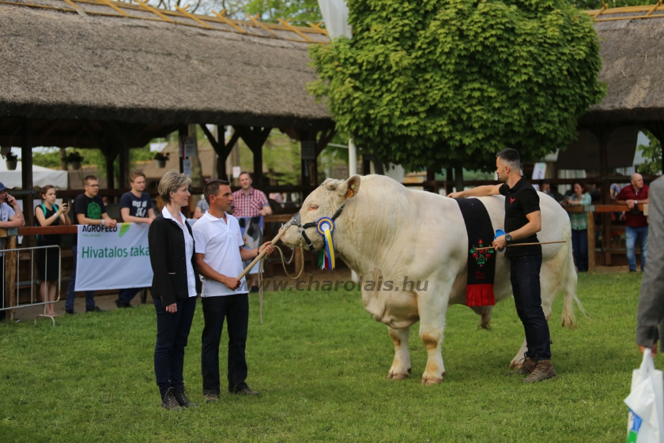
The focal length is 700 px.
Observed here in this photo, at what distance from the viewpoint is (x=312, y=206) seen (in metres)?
6.54

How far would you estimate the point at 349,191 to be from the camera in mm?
6527

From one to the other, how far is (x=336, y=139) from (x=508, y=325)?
20.2m

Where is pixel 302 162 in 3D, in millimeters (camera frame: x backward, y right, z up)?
(-18906, -795, 1599)

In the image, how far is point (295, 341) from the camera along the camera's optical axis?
28.7ft

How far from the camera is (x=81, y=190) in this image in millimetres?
14312

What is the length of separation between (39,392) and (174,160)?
103 feet

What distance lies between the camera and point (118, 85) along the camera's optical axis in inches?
527

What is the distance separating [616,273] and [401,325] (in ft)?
28.5

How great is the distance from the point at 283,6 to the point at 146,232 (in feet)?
66.1

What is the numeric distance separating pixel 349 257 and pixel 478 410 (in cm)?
191

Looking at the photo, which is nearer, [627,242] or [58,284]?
[58,284]

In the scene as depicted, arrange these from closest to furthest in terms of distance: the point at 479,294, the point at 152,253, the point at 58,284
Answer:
the point at 152,253 < the point at 479,294 < the point at 58,284

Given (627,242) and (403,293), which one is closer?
(403,293)

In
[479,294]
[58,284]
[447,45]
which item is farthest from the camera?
[447,45]

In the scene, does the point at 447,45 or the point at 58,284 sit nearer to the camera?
the point at 58,284

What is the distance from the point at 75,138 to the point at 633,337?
1571cm

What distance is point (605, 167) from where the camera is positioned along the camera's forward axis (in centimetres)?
1659

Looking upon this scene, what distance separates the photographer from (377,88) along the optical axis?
13.4 meters

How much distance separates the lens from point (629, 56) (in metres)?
16.1

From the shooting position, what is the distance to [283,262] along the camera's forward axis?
21.8ft

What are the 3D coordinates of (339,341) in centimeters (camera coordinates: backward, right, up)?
(-867, 9, -148)

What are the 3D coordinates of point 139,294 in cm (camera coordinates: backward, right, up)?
(-1306, -358, -136)
